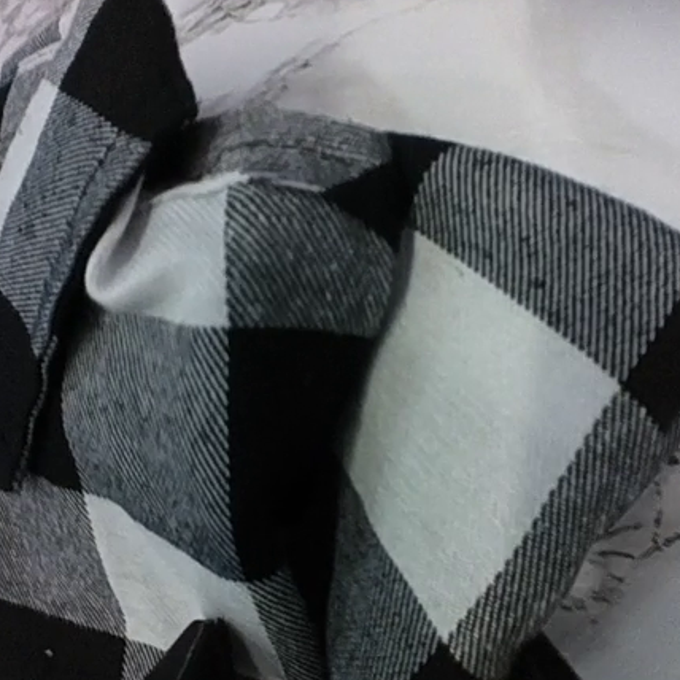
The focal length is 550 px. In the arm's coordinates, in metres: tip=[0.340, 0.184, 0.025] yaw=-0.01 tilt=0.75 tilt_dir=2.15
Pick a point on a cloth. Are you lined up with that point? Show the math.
Cloth: at (321, 388)
Going straight down, the gripper lands at: (341, 647)
Error right in the image ≈ 0.010 m (measured parallel to the ground, though from here the point appears left of the landing spot)
Error up in the image ≈ 0.046 m
Image right, in the arm's axes = (cos(yaw), sin(yaw)) = (cos(-0.01), sin(-0.01)) = (1.000, -0.010)
Image up, in the arm's axes = (-sin(yaw), cos(yaw)) = (0.010, 1.000)
Move = error right · image right + error up · image up = 0.010 · (1.000, -0.010) + 0.046 · (0.010, 1.000) = (0.010, 0.046) m
New position = tip + move = (0.340, 0.184) + (0.010, 0.046) = (0.350, 0.230) m
Distance to move = √(0.010² + 0.046²) = 0.047 m
Lined up (within 0.02 m)? 0.047 ≥ 0.02, so no
